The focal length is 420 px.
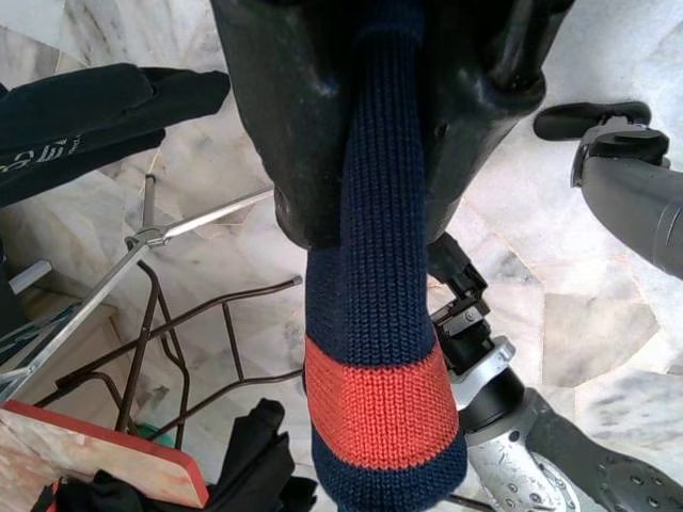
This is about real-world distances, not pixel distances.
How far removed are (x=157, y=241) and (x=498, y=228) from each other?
74.3cm

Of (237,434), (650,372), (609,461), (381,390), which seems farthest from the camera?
(650,372)

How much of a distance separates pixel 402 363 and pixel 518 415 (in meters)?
0.235

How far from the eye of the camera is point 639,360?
99.9 cm

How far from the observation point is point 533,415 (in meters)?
0.262

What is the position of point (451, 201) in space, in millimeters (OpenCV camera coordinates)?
(20, -12, 78)

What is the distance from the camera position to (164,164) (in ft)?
3.657

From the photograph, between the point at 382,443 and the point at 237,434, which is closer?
the point at 382,443

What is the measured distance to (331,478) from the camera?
0.070 meters

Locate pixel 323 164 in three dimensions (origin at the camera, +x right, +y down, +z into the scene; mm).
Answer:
(-3, -16, 67)

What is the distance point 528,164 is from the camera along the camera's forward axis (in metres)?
0.838

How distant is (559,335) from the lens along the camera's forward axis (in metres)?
1.034

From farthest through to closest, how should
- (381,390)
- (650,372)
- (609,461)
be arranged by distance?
(650,372) → (609,461) → (381,390)

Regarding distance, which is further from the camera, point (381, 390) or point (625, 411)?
point (625, 411)

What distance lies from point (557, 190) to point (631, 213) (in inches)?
21.93

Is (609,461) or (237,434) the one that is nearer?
(609,461)

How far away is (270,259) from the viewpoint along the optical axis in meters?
1.195

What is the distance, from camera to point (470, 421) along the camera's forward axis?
26.7cm

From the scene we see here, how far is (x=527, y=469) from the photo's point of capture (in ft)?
0.823

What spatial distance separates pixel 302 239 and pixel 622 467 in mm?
257

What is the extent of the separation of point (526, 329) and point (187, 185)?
952mm

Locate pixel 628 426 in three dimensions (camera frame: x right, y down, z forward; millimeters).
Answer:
(765, 429, 1120)
